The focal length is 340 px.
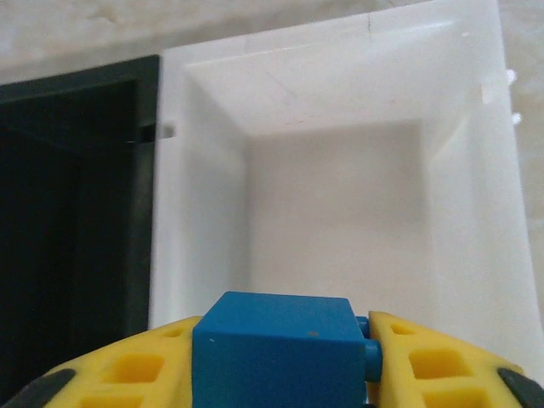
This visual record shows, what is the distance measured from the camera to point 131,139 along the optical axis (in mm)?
202

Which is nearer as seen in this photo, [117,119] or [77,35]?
[117,119]

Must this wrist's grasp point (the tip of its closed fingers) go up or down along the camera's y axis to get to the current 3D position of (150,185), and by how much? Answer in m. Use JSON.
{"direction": "up", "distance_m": 0.044}

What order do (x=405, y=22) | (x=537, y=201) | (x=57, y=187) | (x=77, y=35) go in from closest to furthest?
(x=405, y=22) < (x=537, y=201) < (x=57, y=187) < (x=77, y=35)

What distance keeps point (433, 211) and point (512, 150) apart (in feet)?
0.25

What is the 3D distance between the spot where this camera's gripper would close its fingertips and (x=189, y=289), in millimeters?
52

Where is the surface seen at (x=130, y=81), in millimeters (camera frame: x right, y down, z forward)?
(-59, -53, 139)

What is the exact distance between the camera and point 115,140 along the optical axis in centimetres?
20.3

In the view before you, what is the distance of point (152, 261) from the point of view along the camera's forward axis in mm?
123

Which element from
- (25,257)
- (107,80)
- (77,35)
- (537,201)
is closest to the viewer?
(107,80)

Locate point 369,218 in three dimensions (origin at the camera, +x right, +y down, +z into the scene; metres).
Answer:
(0.052, 0.006, 0.179)

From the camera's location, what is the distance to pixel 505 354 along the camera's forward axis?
0.299 ft

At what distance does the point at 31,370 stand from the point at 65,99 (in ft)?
0.51

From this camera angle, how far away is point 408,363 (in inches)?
2.52

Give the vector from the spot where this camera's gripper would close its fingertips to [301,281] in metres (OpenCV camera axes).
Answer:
(0.015, 0.005, 0.090)

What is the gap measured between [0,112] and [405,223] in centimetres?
21.1

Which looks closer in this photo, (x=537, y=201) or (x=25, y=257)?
(x=537, y=201)

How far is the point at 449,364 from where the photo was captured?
6.5 cm

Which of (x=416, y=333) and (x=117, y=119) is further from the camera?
(x=117, y=119)

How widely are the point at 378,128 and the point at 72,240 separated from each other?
0.21m

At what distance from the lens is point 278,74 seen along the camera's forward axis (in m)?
0.13

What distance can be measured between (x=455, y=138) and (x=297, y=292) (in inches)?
4.29

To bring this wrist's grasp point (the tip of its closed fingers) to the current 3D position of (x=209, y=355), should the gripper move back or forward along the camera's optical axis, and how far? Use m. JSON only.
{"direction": "back", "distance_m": 0.024}

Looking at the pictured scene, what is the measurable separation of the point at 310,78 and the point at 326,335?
0.342ft

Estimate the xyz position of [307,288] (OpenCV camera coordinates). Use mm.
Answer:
(19, 44, 182)

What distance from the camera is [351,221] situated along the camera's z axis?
0.18 metres

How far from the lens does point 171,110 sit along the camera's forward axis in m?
0.13
